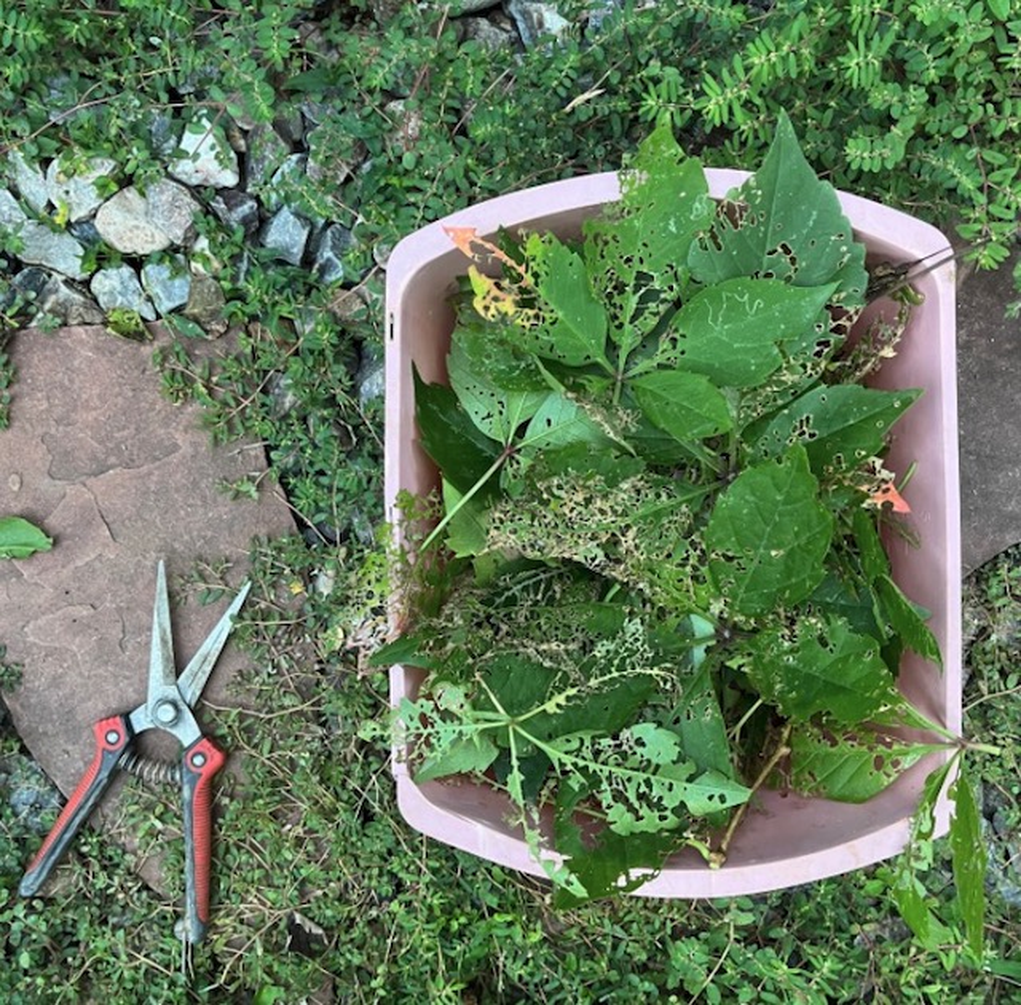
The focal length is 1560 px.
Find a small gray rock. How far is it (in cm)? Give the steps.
Position in the image: (147, 217)
Edge pixels: (96, 228), (200, 206)
Apparent size = √((200 − 96)² + (228 − 206)²) = 106 px
True size ≈ 5.9 cm
Depth = focal length × true size ÷ apparent size = 1560 × 5.9 ÷ 106 = 86.8 cm
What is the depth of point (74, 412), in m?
0.89
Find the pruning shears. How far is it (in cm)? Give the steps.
Position in the image: (123, 756)
Edge pixels: (184, 935), (244, 584)
Apparent size = √((244 − 184)² + (935 − 584)²) = 356 px
True size ≈ 19.9 cm
Depth = focal length × true size ÷ apparent size = 1560 × 19.9 ÷ 356 = 87.2 cm
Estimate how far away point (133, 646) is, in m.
0.89
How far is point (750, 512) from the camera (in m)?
0.62
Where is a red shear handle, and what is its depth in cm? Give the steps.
Position in the image: (198, 831)
Edge pixels: (195, 941), (203, 737)
Apparent size = √((203 − 195)² + (941 − 737)²) = 204 px
True size ≈ 11.4 cm
Depth = focal length × true size ÷ apparent size = 1560 × 11.4 ÷ 204 = 87.2 cm
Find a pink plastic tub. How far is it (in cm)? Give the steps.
Position in the image: (922, 573)
Edge pixels: (552, 184), (839, 867)
Apparent size = √((839 − 552)² + (867 − 184)²) = 741 px
True size ≈ 32.0 cm
Depth = focal length × true size ÷ apparent size = 1560 × 32.0 ÷ 741 = 67.4 cm
